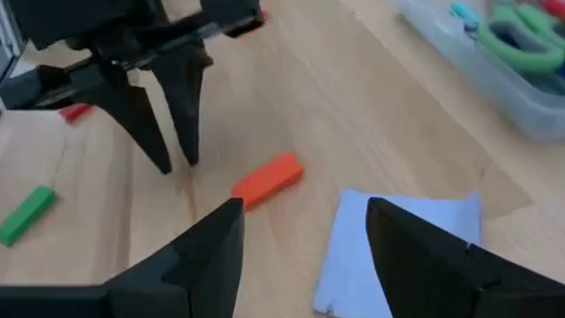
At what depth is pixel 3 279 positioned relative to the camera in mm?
240

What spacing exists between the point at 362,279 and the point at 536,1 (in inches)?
10.43

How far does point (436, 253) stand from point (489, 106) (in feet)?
0.72

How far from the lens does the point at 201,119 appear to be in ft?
1.02

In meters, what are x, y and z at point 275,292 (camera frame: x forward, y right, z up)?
(0.196, -0.004, -0.072)

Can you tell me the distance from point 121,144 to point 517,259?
0.959 feet

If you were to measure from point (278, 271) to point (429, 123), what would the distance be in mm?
144

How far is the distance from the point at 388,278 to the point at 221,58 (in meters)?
0.32

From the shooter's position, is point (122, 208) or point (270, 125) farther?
point (270, 125)

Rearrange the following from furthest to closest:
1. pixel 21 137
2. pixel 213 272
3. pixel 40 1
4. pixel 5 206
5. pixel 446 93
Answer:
pixel 21 137, pixel 5 206, pixel 446 93, pixel 40 1, pixel 213 272

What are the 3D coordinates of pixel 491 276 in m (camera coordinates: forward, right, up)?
(0.062, 0.035, -0.020)

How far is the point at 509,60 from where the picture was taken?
21.7 centimetres

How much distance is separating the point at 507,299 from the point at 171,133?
286 millimetres

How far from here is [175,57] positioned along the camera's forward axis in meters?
0.22

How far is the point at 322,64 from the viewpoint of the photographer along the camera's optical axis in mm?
324

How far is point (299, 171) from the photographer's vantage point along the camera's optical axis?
241 mm

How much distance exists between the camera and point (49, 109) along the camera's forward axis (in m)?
0.26

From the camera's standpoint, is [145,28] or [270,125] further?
[270,125]

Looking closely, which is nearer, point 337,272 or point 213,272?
point 213,272

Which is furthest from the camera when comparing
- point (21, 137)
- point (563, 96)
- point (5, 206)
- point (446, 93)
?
point (21, 137)

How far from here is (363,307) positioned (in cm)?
17.9

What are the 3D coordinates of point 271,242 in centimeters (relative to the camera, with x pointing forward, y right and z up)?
(21.7, -0.7, -4.9)

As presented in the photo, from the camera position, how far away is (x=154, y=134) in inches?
9.91
